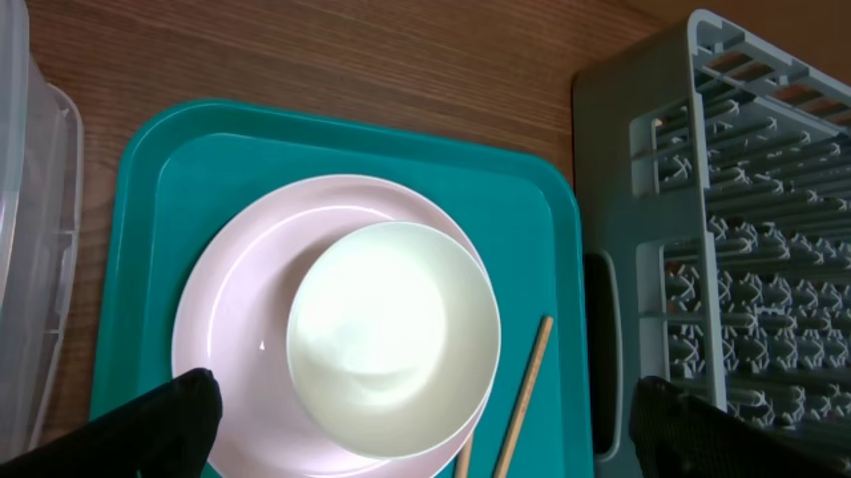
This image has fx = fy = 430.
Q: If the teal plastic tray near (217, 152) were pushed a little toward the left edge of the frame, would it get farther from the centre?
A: Yes.
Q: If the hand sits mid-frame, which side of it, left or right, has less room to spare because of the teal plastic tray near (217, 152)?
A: Left.
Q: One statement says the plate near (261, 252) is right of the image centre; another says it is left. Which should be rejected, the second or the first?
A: The first.
